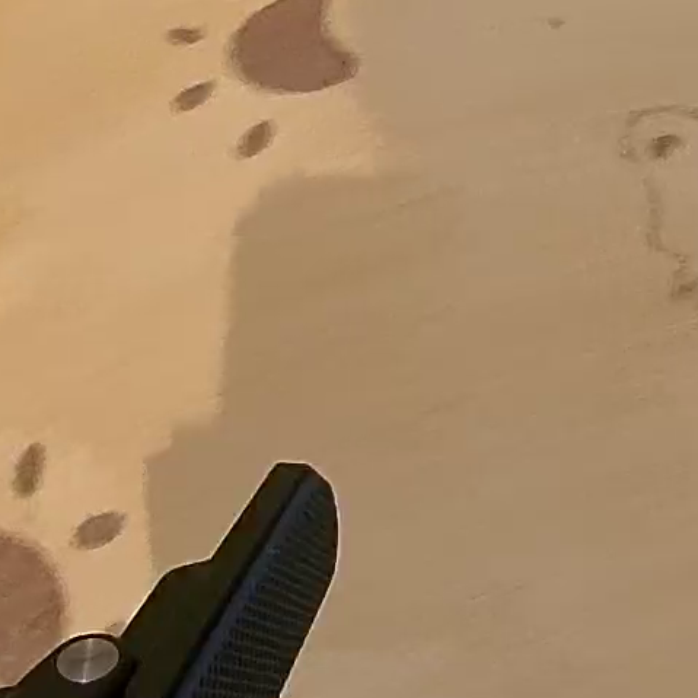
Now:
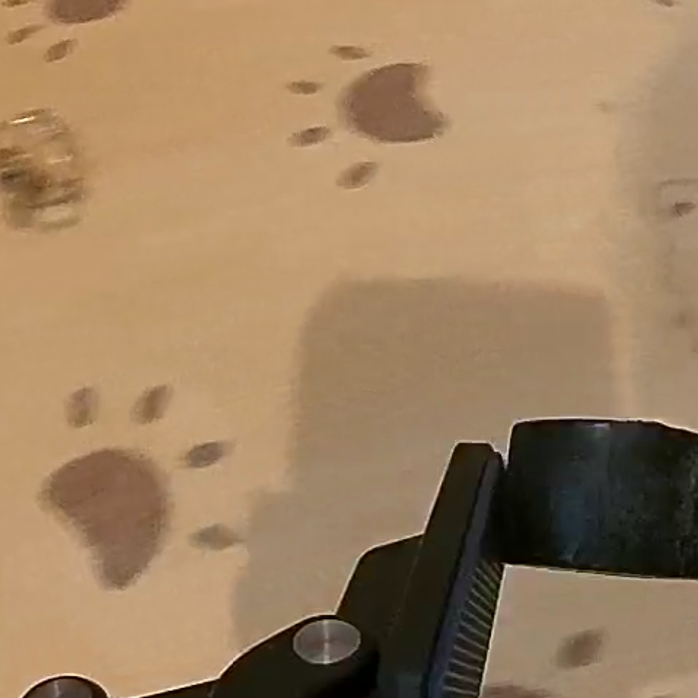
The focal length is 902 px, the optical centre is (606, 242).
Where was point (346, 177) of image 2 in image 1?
[241, 143]
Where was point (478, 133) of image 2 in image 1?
[399, 70]
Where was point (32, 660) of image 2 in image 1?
out of view
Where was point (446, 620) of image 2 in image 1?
on the gripper
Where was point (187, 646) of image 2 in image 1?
out of view
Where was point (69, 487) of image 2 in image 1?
out of view
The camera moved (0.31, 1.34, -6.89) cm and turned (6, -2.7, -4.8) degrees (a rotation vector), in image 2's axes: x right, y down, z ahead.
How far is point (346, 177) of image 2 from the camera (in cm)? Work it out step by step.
Match in image 1: (241, 143)
Lens distortion: too large to triangulate
Depth ~ 31.4 cm
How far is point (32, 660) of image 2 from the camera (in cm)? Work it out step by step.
Match in image 1: out of view, so can't triangulate
Depth ~ 20.3 cm
